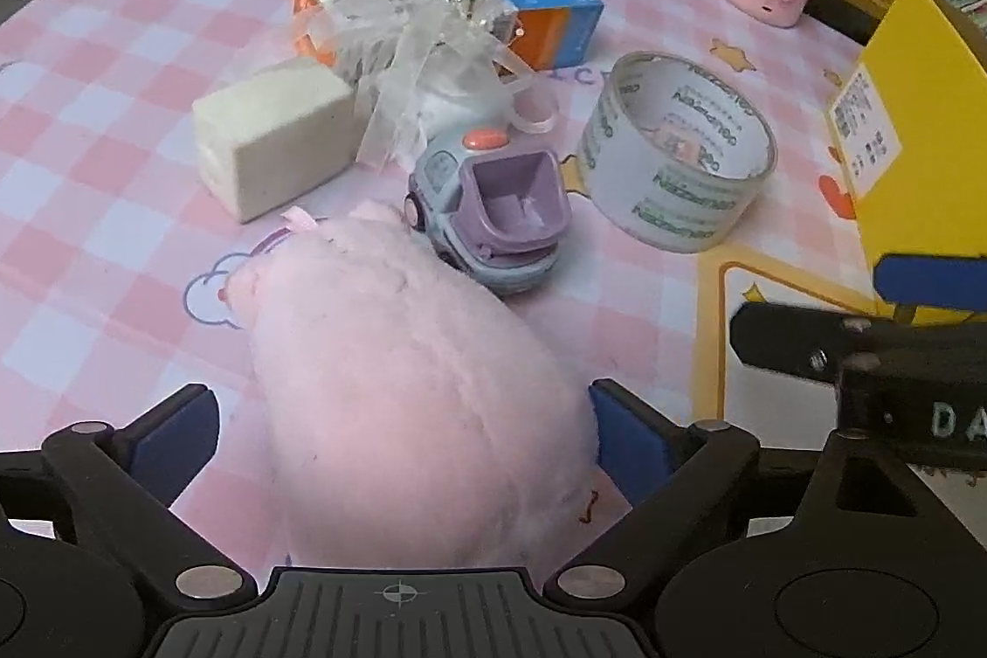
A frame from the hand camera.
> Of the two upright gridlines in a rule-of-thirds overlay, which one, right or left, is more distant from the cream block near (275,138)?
right
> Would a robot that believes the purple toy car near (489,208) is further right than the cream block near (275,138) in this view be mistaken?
no
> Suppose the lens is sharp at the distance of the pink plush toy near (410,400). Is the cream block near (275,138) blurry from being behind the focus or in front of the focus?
behind the focus
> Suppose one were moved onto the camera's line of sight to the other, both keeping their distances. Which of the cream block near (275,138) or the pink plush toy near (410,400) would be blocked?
the cream block
